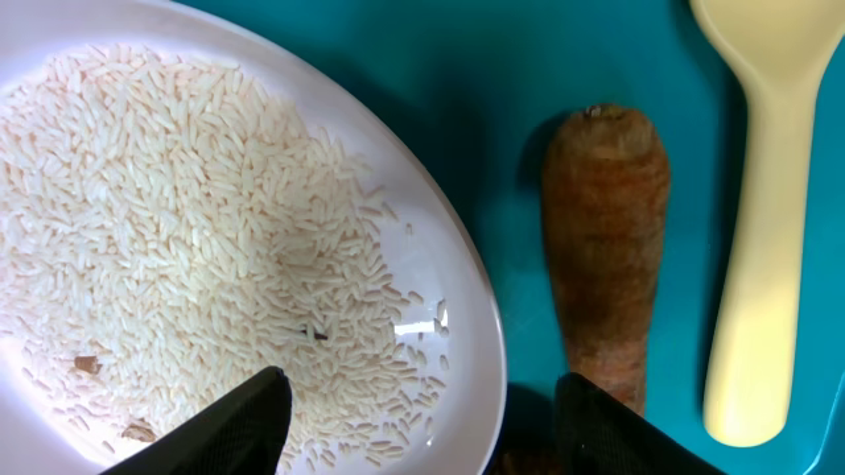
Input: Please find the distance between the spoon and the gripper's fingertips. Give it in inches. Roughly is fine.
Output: 4 inches
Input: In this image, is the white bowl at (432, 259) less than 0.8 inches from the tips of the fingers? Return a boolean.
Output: False
